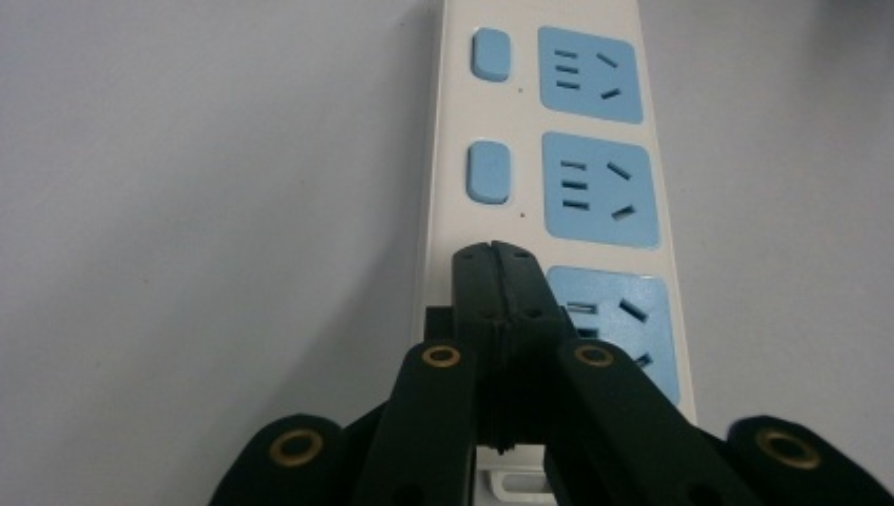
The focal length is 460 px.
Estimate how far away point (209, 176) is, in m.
0.14
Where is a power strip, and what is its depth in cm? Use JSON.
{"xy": [545, 178], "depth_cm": 12.8}
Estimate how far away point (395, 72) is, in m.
0.17
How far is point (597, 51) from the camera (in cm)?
15.0
